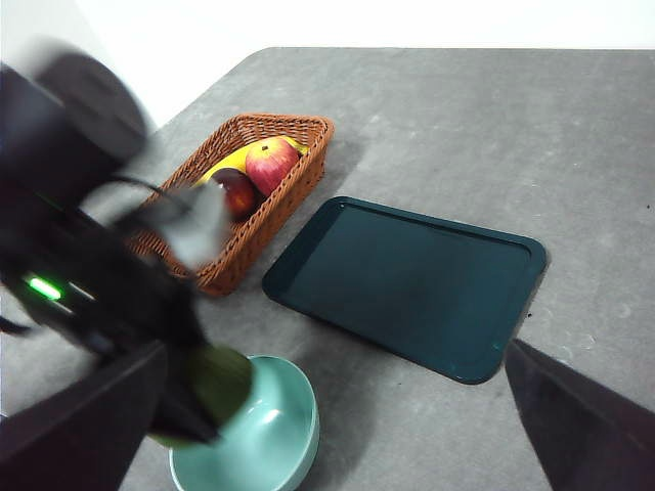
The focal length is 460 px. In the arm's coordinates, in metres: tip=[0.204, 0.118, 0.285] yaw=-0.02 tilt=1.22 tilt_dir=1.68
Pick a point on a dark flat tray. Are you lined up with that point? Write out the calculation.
Dark flat tray: at (409, 285)
Spot straight below the gripper: below the image
Offset right in the image ≈ -0.008 m
Offset up in the image ≈ 0.244 m
Image right, in the arm's axes = (cos(yaw), sin(yaw)) = (cos(-0.02), sin(-0.02)) = (1.000, -0.020)
Image up, in the arm's axes = (-sin(yaw), cos(yaw)) = (0.020, 1.000)
Move = offset right × image right + offset up × image up = -0.008 × (1.000, -0.020) + 0.244 × (0.020, 1.000) = (-0.003, 0.244) m
New position = tip + move = (0.204, 0.118) + (-0.003, 0.244) = (0.201, 0.362) m
Length of the move = √((-0.003)² + 0.244²) = 0.244 m
Lined up (within 0.02 m)? 0.244 ≥ 0.02, so no
